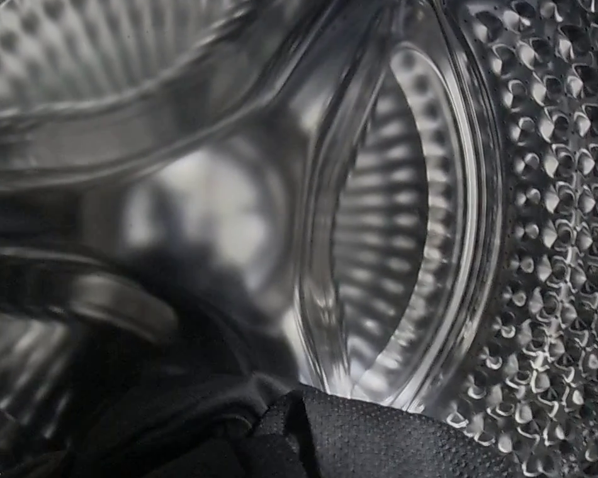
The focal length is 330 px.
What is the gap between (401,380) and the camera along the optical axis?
0.861 feet

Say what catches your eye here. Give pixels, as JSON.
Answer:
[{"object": "drum", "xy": [586, 185]}]

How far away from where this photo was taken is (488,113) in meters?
0.256

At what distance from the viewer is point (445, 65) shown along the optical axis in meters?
0.250

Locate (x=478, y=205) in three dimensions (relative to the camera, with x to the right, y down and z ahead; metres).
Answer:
(0.157, -0.032, 0.279)

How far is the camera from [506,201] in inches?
10.29

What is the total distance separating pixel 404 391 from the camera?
0.264m

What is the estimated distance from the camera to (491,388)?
9.16 inches

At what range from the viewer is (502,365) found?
9.26 inches

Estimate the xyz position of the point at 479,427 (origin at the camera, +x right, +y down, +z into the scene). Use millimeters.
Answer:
(147, 137, 220)

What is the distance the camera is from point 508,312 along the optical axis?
0.819 feet
